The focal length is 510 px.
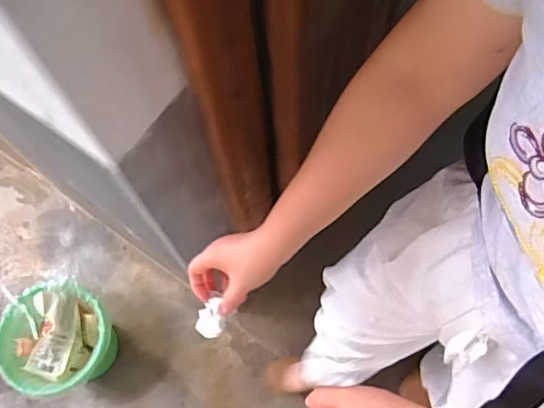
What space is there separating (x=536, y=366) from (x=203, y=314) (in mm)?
347

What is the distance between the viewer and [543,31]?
25.8cm

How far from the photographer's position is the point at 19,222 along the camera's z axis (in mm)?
1503

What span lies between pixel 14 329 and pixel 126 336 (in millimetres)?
296

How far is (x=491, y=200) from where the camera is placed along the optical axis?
0.47m

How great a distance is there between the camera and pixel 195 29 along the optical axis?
502 mm

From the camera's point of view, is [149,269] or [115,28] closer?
[115,28]

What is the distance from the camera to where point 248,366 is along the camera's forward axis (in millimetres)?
1325

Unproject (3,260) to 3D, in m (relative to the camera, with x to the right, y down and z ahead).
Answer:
(-0.781, 0.164, 1.456)

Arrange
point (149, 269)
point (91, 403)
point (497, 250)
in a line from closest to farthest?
point (497, 250)
point (91, 403)
point (149, 269)

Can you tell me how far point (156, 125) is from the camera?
60.8 centimetres

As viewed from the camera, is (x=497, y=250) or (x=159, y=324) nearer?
(x=497, y=250)

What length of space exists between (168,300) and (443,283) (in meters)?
0.97

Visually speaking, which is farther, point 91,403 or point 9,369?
point 91,403

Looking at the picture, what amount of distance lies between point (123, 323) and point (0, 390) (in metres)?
0.35

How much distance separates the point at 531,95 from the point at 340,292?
543mm

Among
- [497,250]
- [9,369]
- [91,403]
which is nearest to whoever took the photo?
[497,250]

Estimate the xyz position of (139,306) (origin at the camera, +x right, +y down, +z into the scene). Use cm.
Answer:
(-36.7, 28.3, 139.6)

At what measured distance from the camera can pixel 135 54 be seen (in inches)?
19.67

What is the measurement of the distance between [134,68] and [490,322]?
0.42m

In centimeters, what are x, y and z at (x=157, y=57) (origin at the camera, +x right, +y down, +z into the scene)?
(-12.0, -15.4, 52.8)

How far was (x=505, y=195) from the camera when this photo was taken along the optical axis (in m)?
0.32

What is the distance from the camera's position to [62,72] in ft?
1.43
